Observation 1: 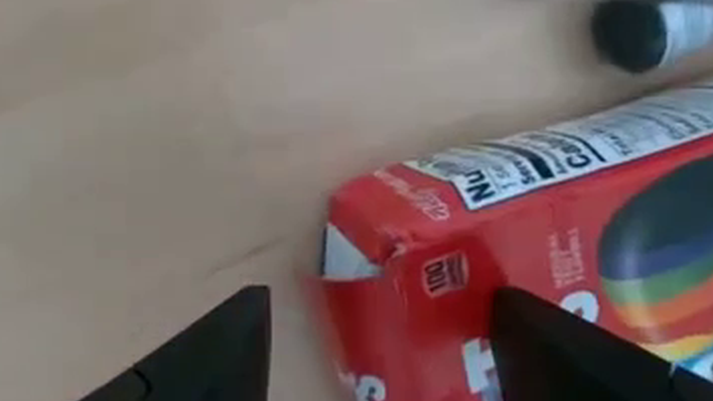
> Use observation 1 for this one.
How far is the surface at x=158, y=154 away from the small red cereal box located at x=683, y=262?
Approximately 9.8 centimetres.
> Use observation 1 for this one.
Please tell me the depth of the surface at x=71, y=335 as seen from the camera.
The depth is 12.5 centimetres.
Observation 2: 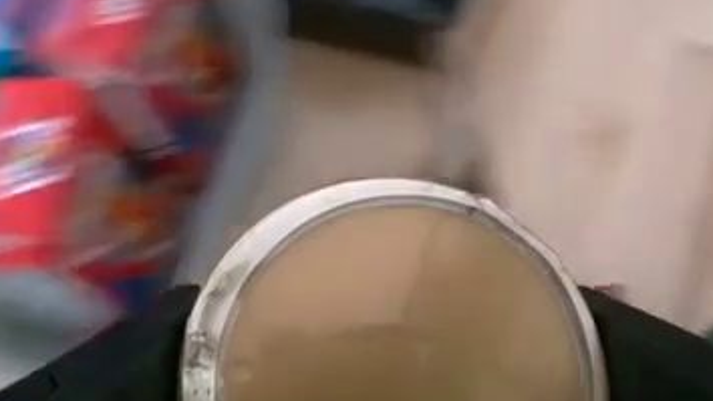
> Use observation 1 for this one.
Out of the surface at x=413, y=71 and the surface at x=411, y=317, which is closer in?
Closer: the surface at x=411, y=317
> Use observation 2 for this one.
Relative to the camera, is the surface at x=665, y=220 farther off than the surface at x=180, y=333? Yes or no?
Yes
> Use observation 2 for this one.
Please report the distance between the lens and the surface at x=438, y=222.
Somewhere near 9.9 centimetres.
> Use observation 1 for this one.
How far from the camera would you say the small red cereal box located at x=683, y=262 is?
11.8 centimetres or so.
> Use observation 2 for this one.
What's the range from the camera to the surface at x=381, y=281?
Close to 9.5 centimetres.
